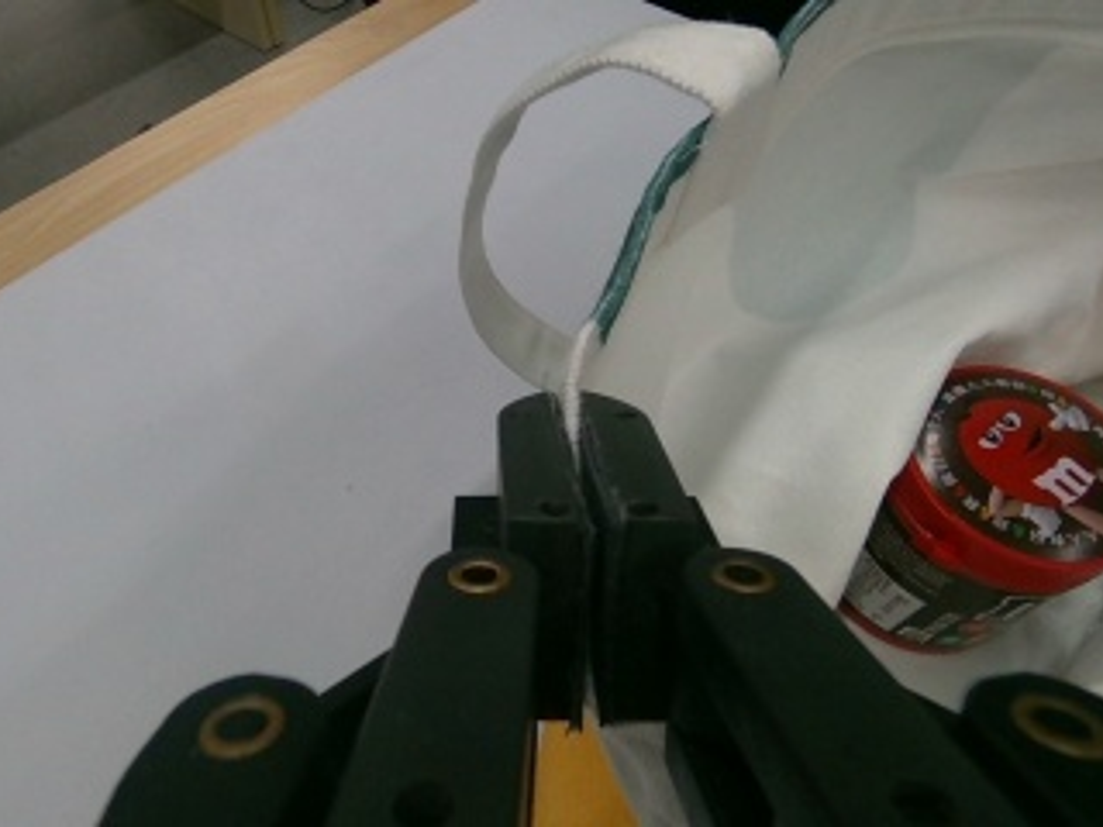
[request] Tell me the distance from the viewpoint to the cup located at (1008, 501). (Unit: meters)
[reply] roughly 0.192 meters
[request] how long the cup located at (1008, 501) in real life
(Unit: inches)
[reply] roughly 3.4 inches
